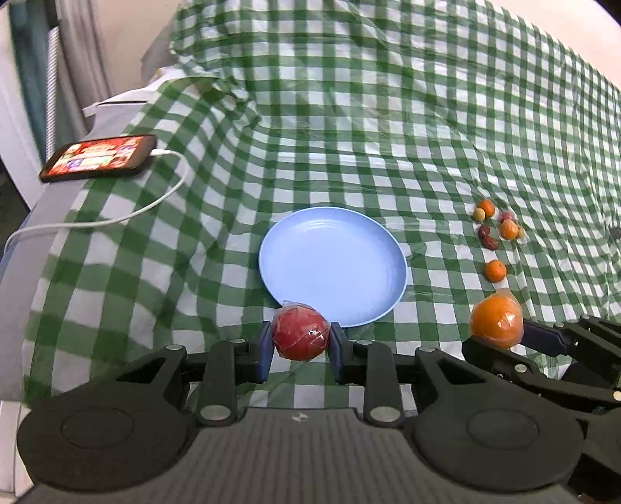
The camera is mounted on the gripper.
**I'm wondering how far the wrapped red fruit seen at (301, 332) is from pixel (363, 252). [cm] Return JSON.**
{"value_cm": 29.2}

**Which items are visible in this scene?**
The scene shows a round light blue plate, a phone with a white cable, several small fruit-like items, a checked cloth and black robotic grippers.

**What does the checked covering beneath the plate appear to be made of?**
Woven fabric

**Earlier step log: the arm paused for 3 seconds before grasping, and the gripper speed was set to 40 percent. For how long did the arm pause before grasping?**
3 seconds

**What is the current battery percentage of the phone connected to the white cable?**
The battery percentage of the phone cannot be determined from this photo.

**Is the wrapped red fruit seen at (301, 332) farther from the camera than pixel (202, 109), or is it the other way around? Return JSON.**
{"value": "pixel (202, 109)"}

